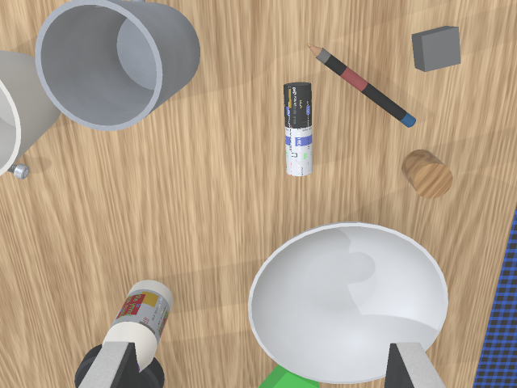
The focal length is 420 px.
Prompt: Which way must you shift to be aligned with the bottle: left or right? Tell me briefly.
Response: Left, as far as I can tell.

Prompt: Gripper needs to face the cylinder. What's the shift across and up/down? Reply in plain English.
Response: 12.3 cm to the right and 1.1 cm up, then it's aligned.

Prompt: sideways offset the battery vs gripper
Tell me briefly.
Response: From here, 2.7 cm to the right.

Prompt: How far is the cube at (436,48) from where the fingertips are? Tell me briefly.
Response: Something like 24.3 cm.

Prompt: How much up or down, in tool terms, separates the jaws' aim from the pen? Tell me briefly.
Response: Approximately 7.1 cm up.

